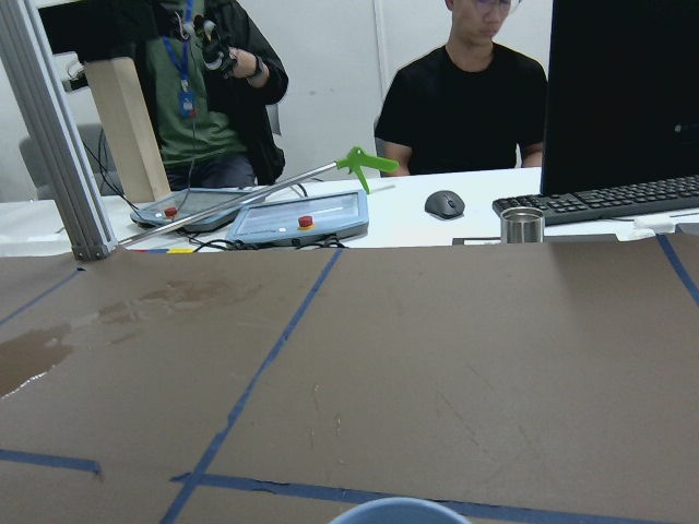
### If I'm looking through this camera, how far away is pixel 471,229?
96.7 centimeters

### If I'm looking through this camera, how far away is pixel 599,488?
31.0 centimeters

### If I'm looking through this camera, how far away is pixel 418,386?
42.0 centimeters

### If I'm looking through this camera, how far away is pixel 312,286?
61.6 centimeters

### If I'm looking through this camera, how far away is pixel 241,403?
43.2 centimeters

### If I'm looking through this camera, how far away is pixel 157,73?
172.3 centimeters

